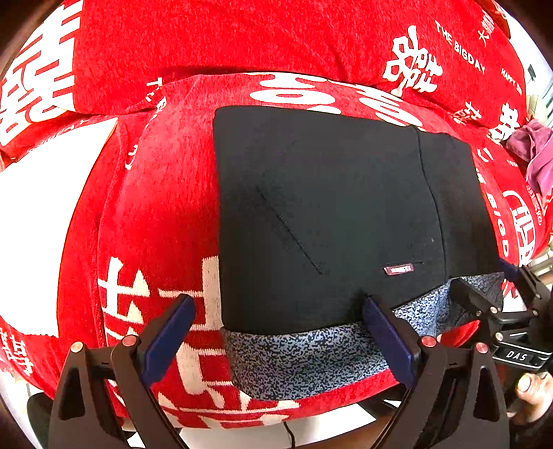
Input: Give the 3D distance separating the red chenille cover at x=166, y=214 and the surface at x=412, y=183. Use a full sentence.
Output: Between the red chenille cover at x=166, y=214 and the surface at x=412, y=183, the distance is 21.3cm.
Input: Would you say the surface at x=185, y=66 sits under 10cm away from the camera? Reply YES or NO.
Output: NO
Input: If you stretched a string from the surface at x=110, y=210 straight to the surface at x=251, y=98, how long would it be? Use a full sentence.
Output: Taking depth into account, the surface at x=110, y=210 and the surface at x=251, y=98 are 25.3cm apart.
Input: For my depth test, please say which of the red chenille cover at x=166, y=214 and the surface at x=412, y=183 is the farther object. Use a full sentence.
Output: Comparing the surface at x=412, y=183 and the red chenille cover at x=166, y=214, the more distant object is the red chenille cover at x=166, y=214.
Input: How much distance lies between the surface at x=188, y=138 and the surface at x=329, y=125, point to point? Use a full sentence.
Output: The surface at x=329, y=125 lies at a distance from the surface at x=188, y=138 of about 17.6cm.
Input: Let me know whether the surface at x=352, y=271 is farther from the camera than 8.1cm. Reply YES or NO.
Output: YES
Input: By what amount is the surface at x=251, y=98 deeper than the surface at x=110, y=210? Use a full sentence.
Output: From the camera, the surface at x=251, y=98 is more distant than the surface at x=110, y=210 by 8.8cm.
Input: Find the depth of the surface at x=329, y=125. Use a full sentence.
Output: The picture puts the surface at x=329, y=125 at a depth of 14.8cm.
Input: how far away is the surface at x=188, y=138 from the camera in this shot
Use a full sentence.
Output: The z-distance from the camera to the surface at x=188, y=138 is 22.8cm.
